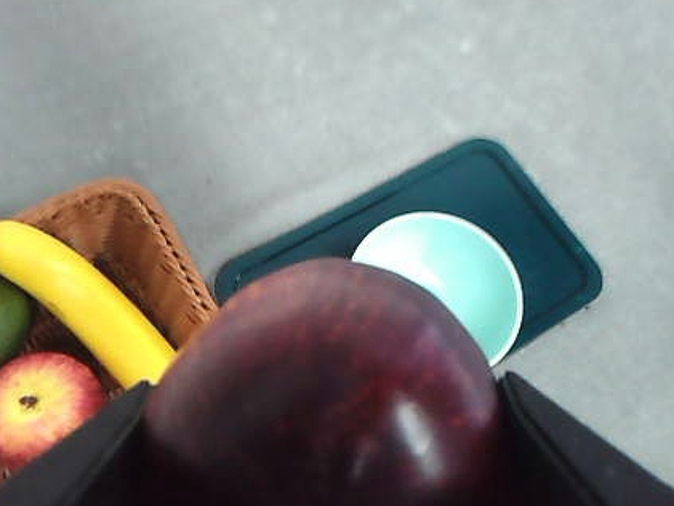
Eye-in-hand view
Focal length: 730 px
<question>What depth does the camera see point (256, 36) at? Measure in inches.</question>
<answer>about 25 inches</answer>
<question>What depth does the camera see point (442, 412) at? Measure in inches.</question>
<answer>about 4 inches</answer>
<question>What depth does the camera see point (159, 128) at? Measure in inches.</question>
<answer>about 23 inches</answer>
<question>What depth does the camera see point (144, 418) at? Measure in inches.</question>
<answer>about 4 inches</answer>
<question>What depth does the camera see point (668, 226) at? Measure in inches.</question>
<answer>about 24 inches</answer>
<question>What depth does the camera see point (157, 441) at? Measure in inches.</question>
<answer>about 4 inches</answer>
